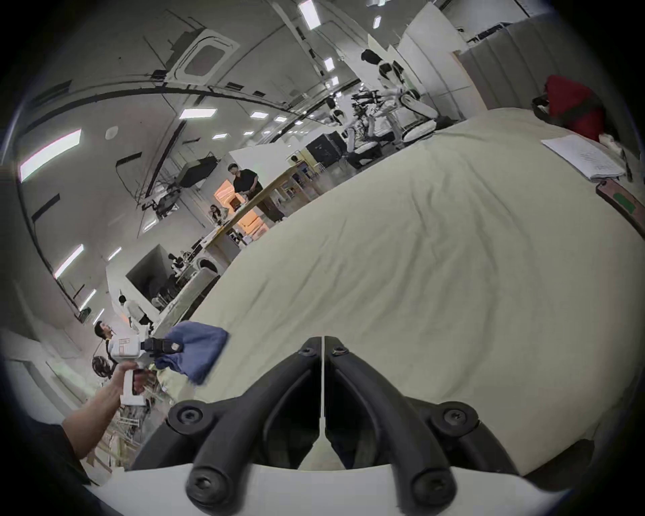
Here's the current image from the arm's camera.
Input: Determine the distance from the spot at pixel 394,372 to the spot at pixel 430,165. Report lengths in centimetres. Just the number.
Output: 56.8
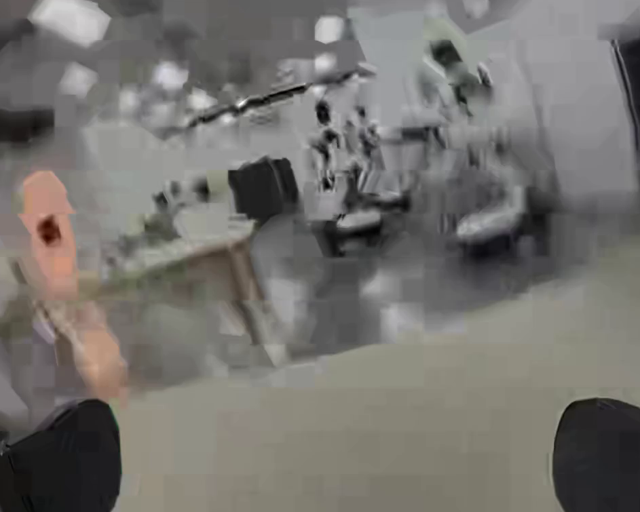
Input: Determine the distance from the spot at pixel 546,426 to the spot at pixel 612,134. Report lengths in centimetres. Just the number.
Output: 278.7
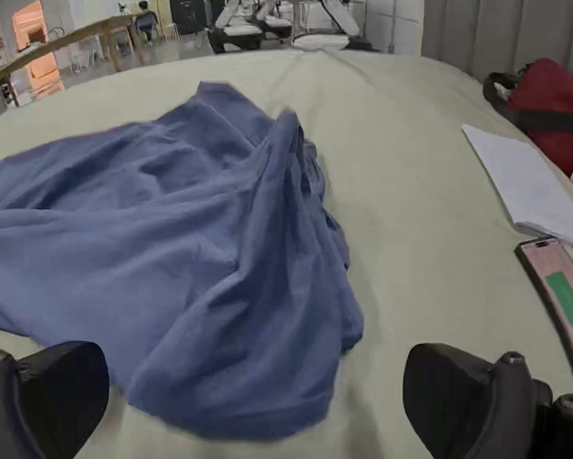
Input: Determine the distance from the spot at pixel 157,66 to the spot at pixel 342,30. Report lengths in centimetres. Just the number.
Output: 194.8
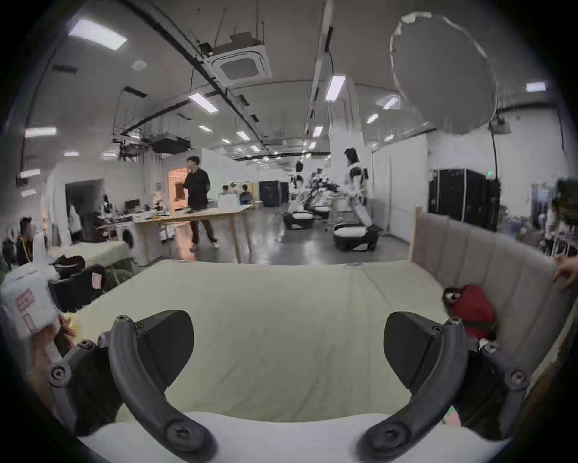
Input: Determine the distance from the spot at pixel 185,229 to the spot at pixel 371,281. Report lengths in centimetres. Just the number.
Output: 560.9
